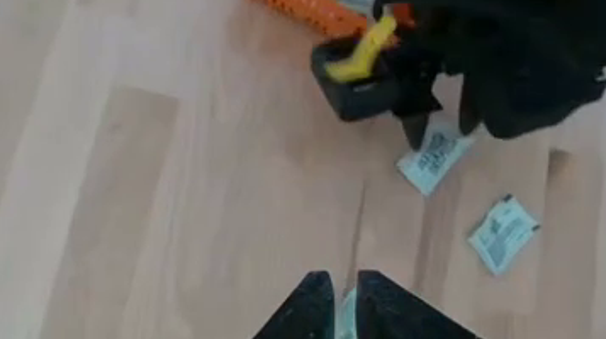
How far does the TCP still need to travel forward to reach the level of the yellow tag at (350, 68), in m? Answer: ~0.221 metres
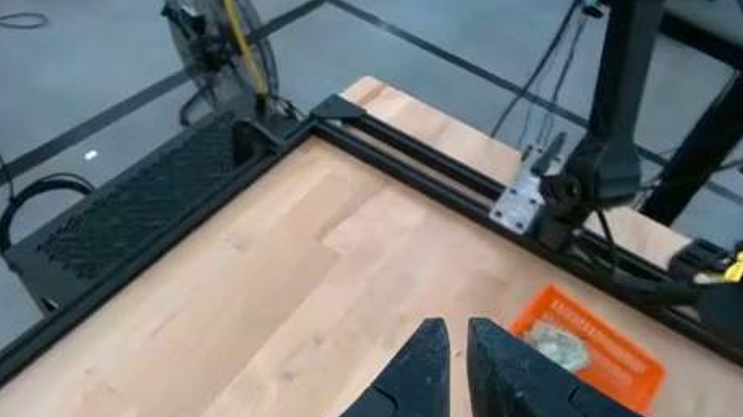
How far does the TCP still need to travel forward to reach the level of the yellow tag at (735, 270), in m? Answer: ~0.323 metres
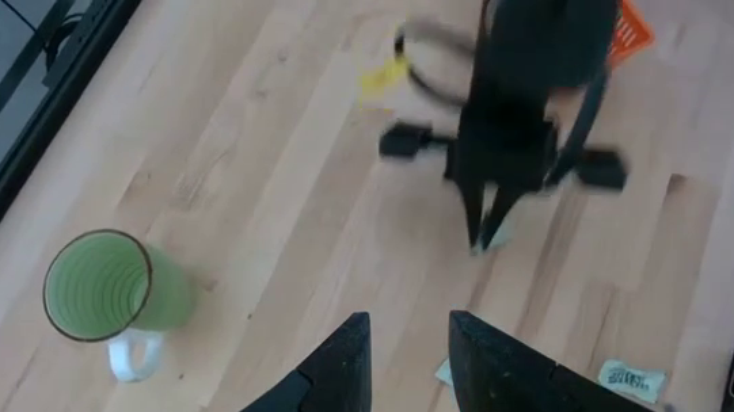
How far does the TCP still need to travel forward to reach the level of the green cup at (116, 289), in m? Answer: ~0.264 metres
